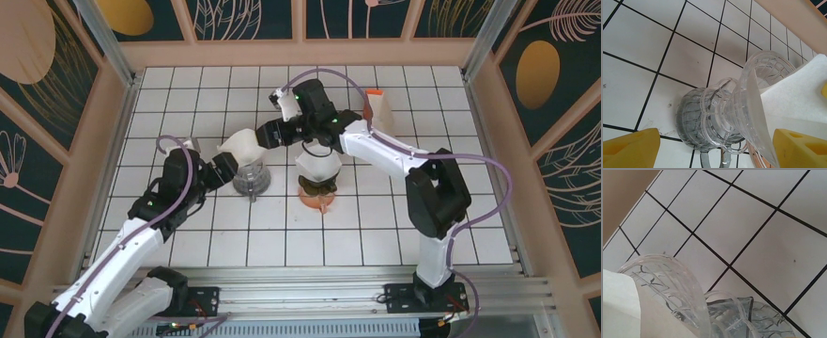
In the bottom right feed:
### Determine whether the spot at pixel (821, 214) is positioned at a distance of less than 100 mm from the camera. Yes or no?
no

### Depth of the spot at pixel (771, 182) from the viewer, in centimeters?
33.6 cm

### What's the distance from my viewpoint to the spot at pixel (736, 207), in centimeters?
35.4 cm

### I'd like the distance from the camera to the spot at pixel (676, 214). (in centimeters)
42.6 cm

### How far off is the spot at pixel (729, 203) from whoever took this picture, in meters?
0.364 m

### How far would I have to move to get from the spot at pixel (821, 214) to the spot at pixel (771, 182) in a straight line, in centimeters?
9.2 cm

